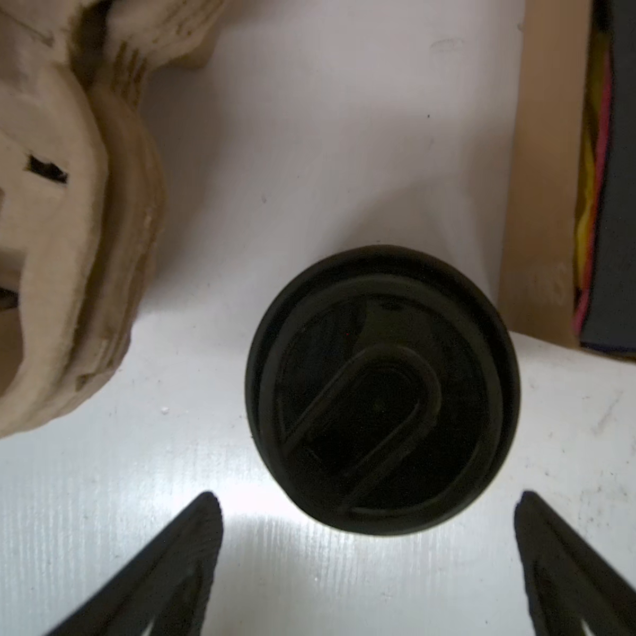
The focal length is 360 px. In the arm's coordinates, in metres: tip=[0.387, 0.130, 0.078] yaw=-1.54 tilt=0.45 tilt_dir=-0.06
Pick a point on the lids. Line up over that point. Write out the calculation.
Lids: pixel (384, 390)
Where the gripper would land: (361, 493)
Error right in the image ~ 0.007 m
Error up in the image ~ 0.028 m
Image right, in the arm's axes = (cos(yaw), sin(yaw)) = (cos(-1.54), sin(-1.54)) = (0.031, -1.000)
Image up, in the arm's axes = (-sin(yaw), cos(yaw)) = (1.000, 0.031)
Move = error right * image right + error up * image up = 0.007 * (0.031, -1.000) + 0.028 * (1.000, 0.031) = (0.028, -0.006) m
Goal = tip + move = (0.387, 0.130) + (0.028, -0.006) = (0.415, 0.124) m
Distance to move = sqrt(0.028**2 + (-0.006)**2) = 0.029 m
Lined up already (within 0.02 m)? 0.029 >= 0.02, so no
